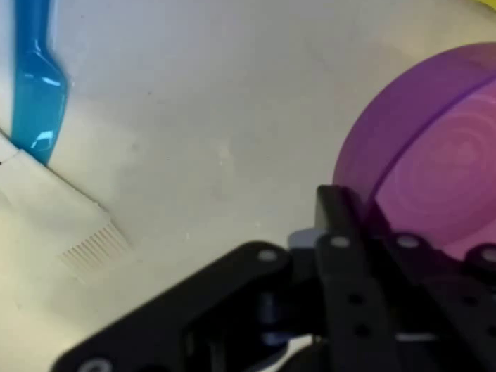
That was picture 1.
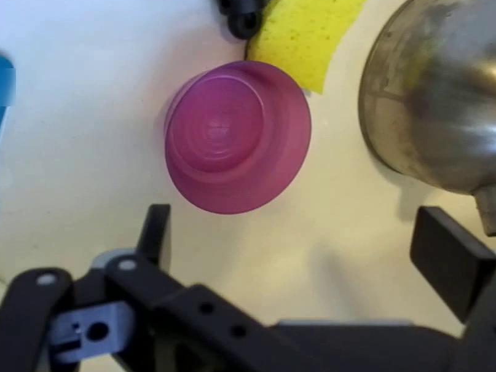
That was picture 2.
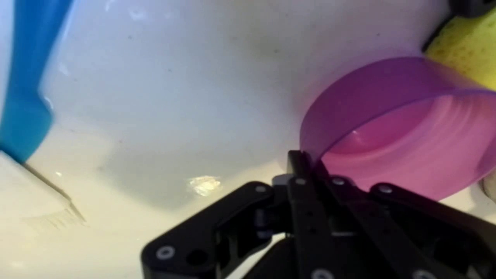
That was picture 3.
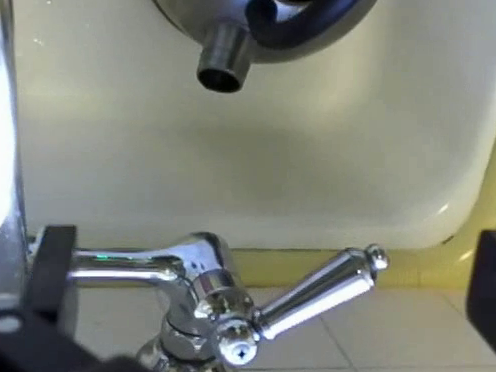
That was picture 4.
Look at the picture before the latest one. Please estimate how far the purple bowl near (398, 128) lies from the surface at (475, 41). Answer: 2.5 inches
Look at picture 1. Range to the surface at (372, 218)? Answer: 5.7 inches
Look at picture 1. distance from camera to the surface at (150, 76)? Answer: 9.5 inches
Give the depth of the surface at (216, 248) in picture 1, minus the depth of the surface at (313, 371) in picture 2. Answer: 9.3 inches
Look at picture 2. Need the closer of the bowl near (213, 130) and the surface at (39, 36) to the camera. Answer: The surface at (39, 36)
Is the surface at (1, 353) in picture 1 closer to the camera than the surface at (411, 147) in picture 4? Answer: Yes
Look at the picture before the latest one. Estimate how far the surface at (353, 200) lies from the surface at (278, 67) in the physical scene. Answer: 3.2 inches
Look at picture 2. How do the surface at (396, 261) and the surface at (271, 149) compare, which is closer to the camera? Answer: The surface at (271, 149)
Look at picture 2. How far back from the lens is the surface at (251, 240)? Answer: 16.8 inches
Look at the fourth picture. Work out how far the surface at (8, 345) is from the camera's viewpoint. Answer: 4.2 inches
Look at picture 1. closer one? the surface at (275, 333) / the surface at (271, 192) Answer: The surface at (275, 333)
